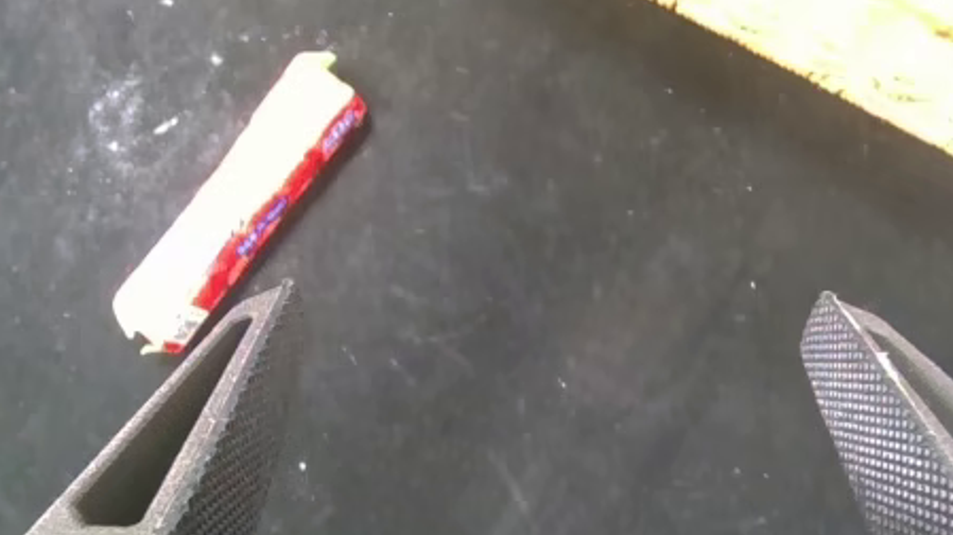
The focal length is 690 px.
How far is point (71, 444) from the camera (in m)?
0.289
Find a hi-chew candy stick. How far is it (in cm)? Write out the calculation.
Pixel: (310, 113)
Endpoints: (135, 334), (336, 79)
Span in pixels = sqrt((336 - 135)**2 + (334 - 79)**2) = 325 px
Real span ~ 12.8 cm
Distance = focal length * real span / span in pixels = 690 * 12.8 / 325 = 27.2 cm
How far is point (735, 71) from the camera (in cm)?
25.4
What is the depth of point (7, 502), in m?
0.292
